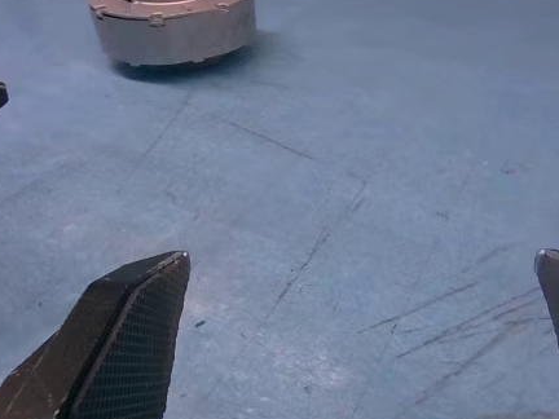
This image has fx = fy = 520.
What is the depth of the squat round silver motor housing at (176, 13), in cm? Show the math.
Real size ≈ 9.1 cm
Endpoints: (92, 19), (253, 8)
Size in pixels = sqrt((253 - 92)^2 + (19 - 8)^2) = 161 px
Distance = focal length * real size / size in pixels = 520 * 9.1 / 161 = 29.4 cm
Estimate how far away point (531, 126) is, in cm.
25.1
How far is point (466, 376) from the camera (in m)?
0.15
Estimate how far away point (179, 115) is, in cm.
26.1
